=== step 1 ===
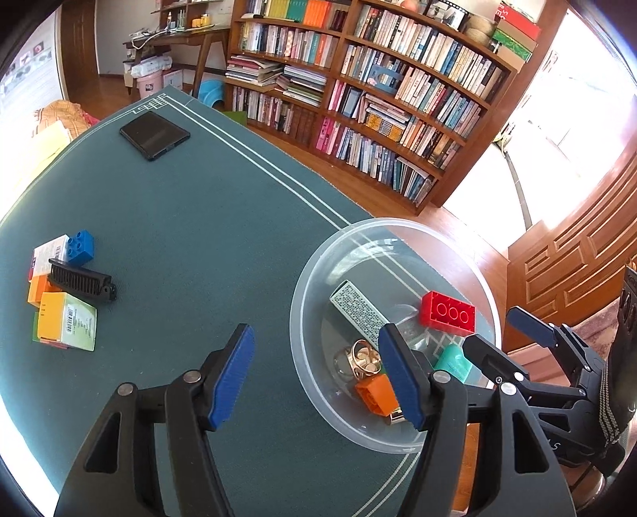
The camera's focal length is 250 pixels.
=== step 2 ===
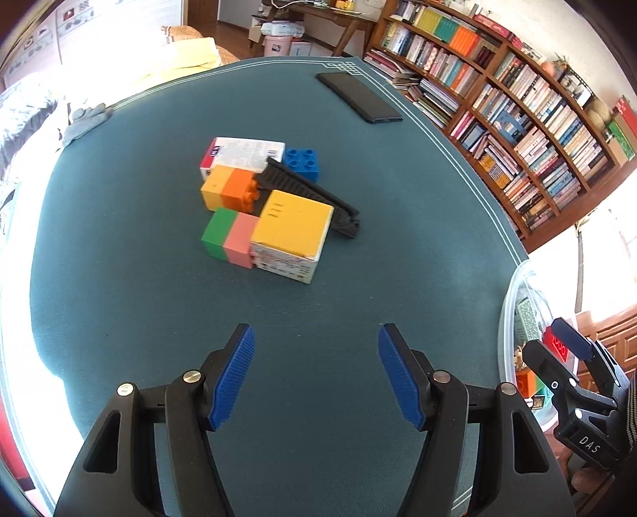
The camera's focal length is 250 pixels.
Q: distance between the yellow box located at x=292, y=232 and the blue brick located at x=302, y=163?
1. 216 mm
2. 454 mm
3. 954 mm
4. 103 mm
4.
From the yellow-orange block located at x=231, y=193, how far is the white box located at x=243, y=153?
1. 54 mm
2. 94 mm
1.
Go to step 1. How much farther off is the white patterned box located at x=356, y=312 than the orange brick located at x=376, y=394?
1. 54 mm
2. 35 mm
2.
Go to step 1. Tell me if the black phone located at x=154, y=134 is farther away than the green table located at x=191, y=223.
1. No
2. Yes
2.
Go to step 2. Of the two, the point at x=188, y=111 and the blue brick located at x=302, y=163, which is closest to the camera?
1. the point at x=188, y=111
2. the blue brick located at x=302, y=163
2.
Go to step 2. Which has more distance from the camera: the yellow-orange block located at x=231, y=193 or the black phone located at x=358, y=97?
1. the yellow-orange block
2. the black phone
2.
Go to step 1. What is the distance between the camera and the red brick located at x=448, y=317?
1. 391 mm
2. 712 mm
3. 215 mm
3.
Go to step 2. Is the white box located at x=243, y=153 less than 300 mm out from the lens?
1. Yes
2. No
1.
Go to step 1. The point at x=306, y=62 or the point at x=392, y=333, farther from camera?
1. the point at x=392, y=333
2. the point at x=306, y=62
2.
